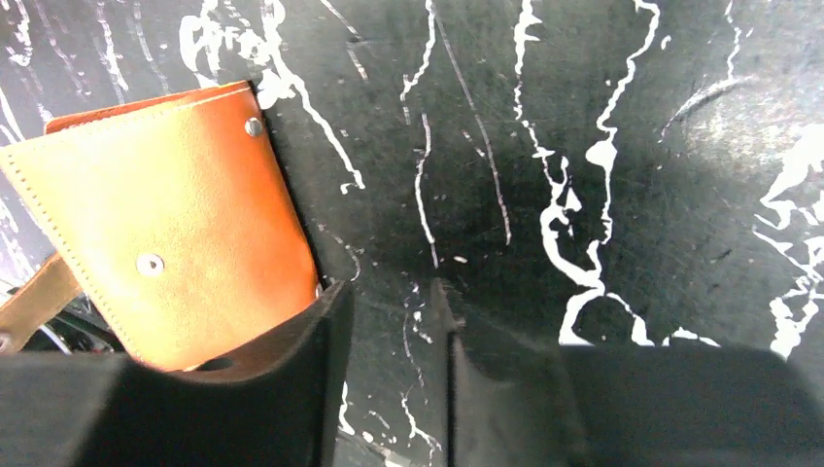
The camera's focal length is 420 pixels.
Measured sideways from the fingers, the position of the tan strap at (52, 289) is 126 millimeters left.
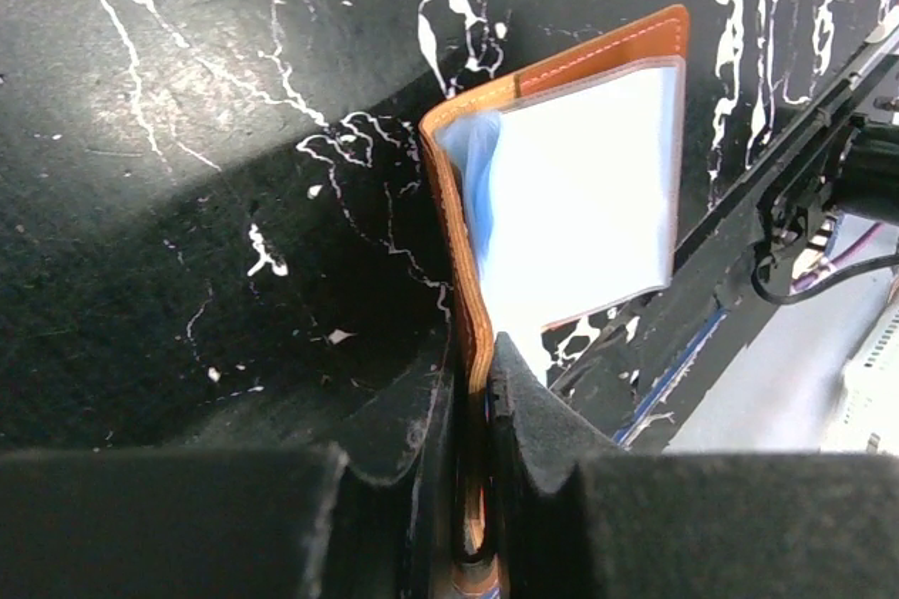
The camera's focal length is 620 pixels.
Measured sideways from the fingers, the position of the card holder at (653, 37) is 52 millimeters right.
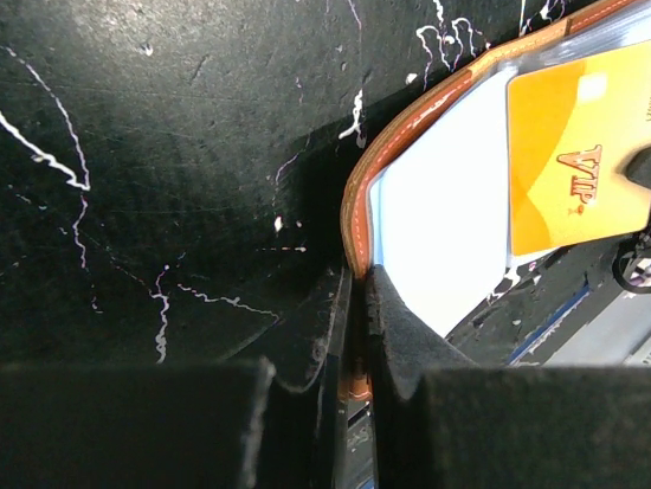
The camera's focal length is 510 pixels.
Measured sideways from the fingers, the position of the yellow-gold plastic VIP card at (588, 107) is 73 millimeters right.
